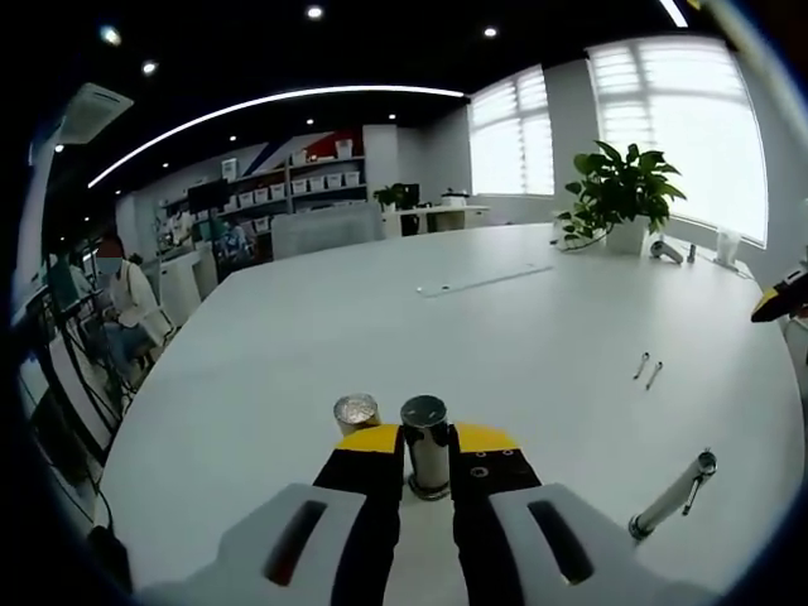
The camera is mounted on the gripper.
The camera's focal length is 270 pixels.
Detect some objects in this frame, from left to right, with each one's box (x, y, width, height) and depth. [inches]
- white storage bin: [222, 158, 15, 24], 141.7 in
- gray office chair: [271, 202, 113, 58], 37.4 in
- white storage bin: [308, 175, 16, 17], 169.5 in
- white storage bin: [326, 173, 16, 16], 173.6 in
- white storage bin: [336, 139, 18, 20], 169.2 in
- white storage bin: [345, 172, 15, 15], 178.4 in
- green potted plant: [374, 183, 30, 29], 122.3 in
- green potted plant: [558, 141, 128, 113], 22.5 in

